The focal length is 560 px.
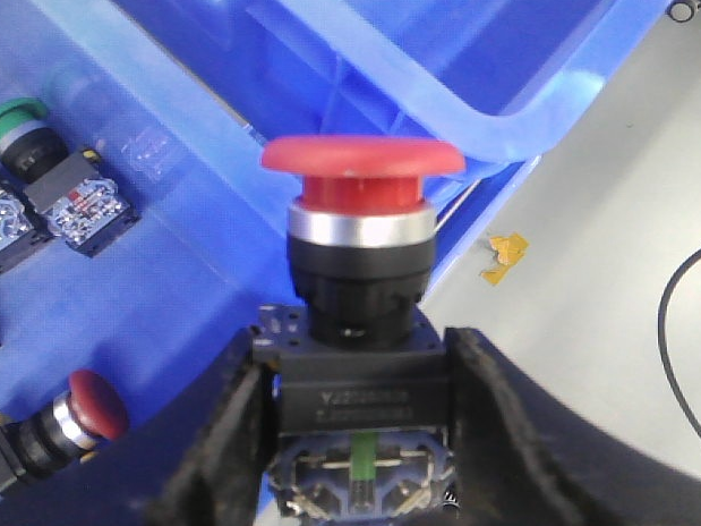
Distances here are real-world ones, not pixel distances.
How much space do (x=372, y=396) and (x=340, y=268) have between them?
0.02 metres

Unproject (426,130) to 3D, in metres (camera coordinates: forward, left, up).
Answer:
(0.175, -0.024, 0.042)

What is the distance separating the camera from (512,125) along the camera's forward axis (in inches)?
6.61

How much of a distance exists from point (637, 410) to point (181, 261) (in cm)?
93.8

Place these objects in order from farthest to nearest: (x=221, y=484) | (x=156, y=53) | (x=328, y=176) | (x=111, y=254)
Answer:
(x=111, y=254), (x=156, y=53), (x=328, y=176), (x=221, y=484)

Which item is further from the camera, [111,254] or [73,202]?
[111,254]

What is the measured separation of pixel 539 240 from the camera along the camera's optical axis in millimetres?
1014

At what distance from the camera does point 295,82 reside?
0.22 metres

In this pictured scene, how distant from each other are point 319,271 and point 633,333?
3.418 ft

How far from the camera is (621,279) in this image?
3.328 ft

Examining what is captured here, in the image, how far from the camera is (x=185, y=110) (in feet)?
0.50

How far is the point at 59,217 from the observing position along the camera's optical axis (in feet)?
0.84

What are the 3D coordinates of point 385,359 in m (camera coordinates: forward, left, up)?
(0.103, -0.006, -0.018)

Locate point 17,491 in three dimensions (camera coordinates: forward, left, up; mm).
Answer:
(238, 138, -94)

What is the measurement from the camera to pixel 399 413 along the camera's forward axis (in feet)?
0.34

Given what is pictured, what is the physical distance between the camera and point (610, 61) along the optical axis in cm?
18.0

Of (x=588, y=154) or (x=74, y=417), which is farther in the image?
(x=588, y=154)

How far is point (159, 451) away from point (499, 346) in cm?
95.6

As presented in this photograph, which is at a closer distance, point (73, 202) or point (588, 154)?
point (73, 202)

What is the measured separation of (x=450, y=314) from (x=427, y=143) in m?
0.90

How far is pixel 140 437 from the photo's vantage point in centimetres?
7.5

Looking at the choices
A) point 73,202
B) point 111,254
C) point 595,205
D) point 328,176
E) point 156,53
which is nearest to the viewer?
point 328,176

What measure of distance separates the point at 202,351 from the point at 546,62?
0.27 metres
